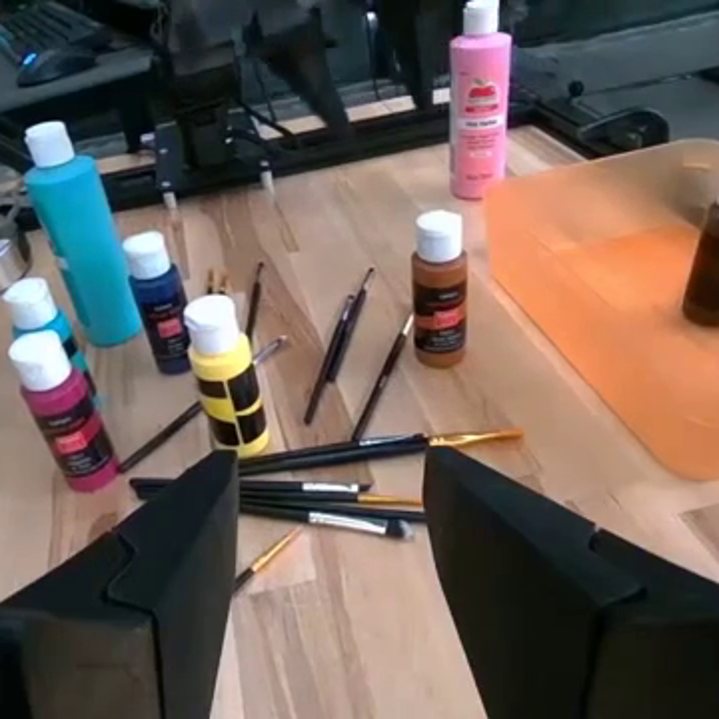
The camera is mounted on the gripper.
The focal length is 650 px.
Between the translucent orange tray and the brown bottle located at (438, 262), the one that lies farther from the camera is the translucent orange tray.
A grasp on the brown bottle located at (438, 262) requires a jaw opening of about 3 centimeters.
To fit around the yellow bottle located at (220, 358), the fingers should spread 3 centimeters.
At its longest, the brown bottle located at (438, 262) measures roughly 10 centimeters.
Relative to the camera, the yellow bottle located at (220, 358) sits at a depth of 34 centimeters.
